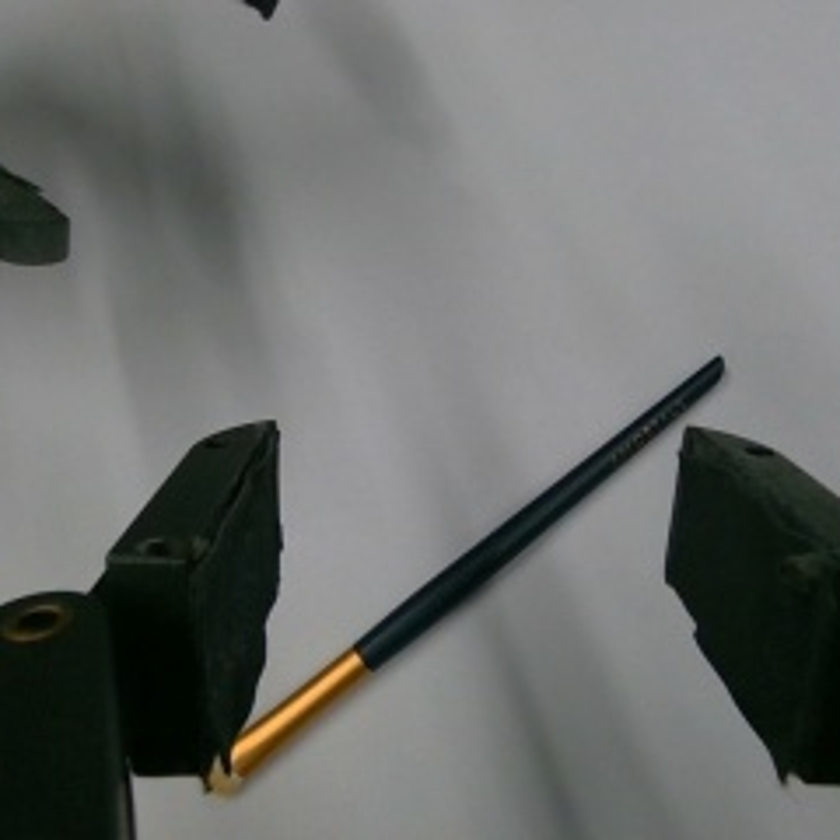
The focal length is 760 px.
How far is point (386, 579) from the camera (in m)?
0.183
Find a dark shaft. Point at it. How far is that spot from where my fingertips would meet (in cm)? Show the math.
Where the fingertips would meet: pixel (462, 465), depth ~ 11.2 cm
Dark shaft: pixel (470, 568), depth ~ 17.6 cm
Forward = object depth - fingertip depth = 17.6 - 11.2 = 6.4 cm
Right of the fingertips ~ 0.7 cm
Down from the fingertips ~ 2.8 cm
Straight-line distance = sqrt(forward**2 + right**2 + down**2) = sqrt(6.4**2 + 0.7**2 + 2.8**2) = 7.0 cm
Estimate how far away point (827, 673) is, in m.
0.070
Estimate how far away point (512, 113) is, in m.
0.234
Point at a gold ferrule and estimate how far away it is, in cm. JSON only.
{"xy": [264, 736], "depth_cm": 16.7}
